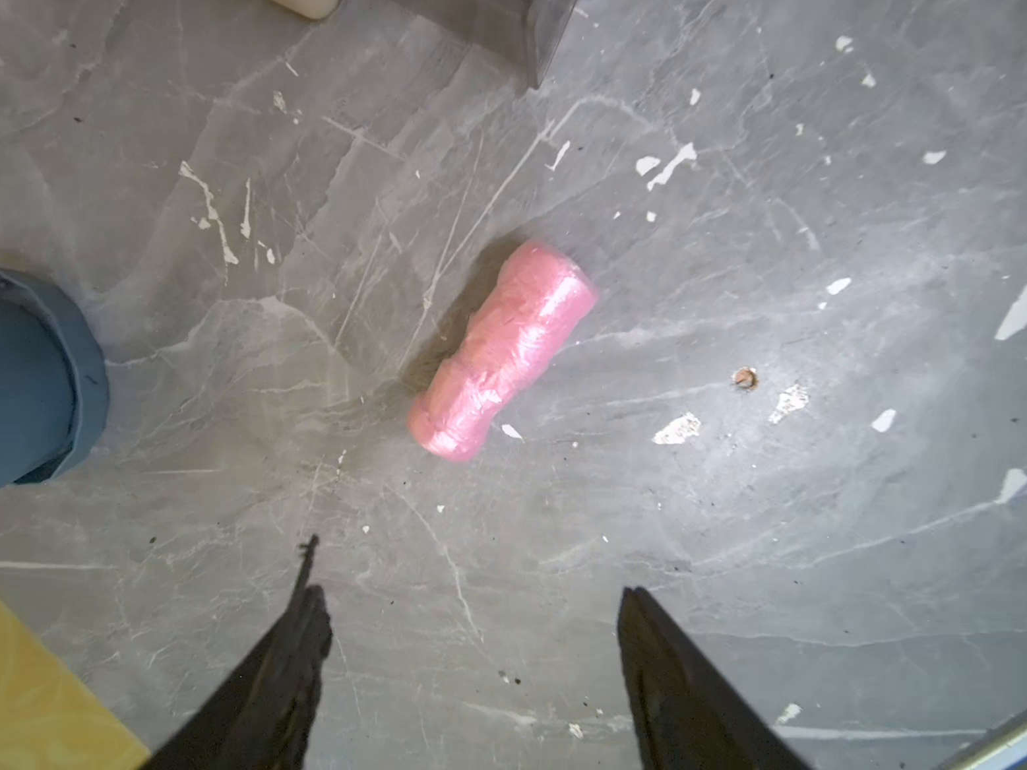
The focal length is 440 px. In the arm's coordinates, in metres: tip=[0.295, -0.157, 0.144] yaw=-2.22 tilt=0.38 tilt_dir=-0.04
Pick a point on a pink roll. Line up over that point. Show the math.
Pink roll: pixel (544, 295)
Going straight down, the gripper lands at: (526, 421)
Error right in the image: about 0.009 m
Error up in the image: about 0.061 m
Image right, in the arm's axes = (cos(yaw), sin(yaw)) = (cos(-2.22), sin(-2.22)) = (-0.605, -0.797)
Image up, in the arm's axes = (-sin(yaw), cos(yaw)) = (0.797, -0.605)
Move = error right * image right + error up * image up = 0.009 * (-0.605, -0.797) + 0.061 * (0.797, -0.605) = (0.043, -0.044) m
Target = tip + move = (0.295, -0.157) + (0.043, -0.044) = (0.338, -0.201) m
Distance to move = sqrt(0.043^2 + (-0.044)^2) = 0.062 m
Already lined up (within 0.02 m)? 0.062 >= 0.02, so no
